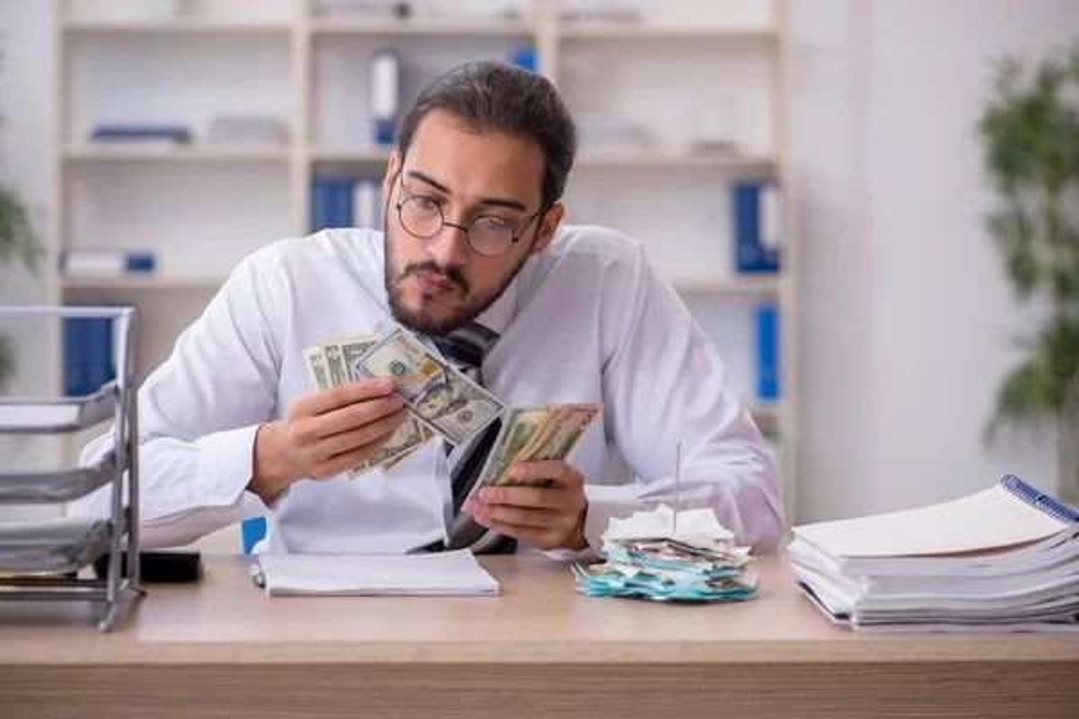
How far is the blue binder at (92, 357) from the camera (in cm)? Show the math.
Edge pixels: (88, 318), (88, 394)
Real size ≈ 22.2 cm
Size in pixels = 394 - 318 = 76 px
Focal length ≈ 2320 px
Depth = focal length × real size / size in pixels = 2320 × 22.2 / 76 = 677.7 cm
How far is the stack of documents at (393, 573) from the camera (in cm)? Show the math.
Edge pixels: (261, 573), (488, 573)
Real size ≈ 37.0 cm
Size in pixels = 488 - 261 = 227 px
Depth = focal length × real size / size in pixels = 2320 × 37.0 / 227 = 378.1 cm
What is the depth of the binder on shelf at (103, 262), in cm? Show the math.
Edge pixels: (60, 262), (156, 262)
Real size ≈ 27.7 cm
Size in pixels = 156 - 60 = 96 px
Depth = focal length × real size / size in pixels = 2320 × 27.7 / 96 = 669.4 cm
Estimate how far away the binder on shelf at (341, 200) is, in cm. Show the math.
Edge pixels: (310, 204), (381, 204)
Real size ≈ 20.8 cm
Size in pixels = 381 - 310 = 71 px
Depth = focal length × real size / size in pixels = 2320 × 20.8 / 71 = 679.7 cm
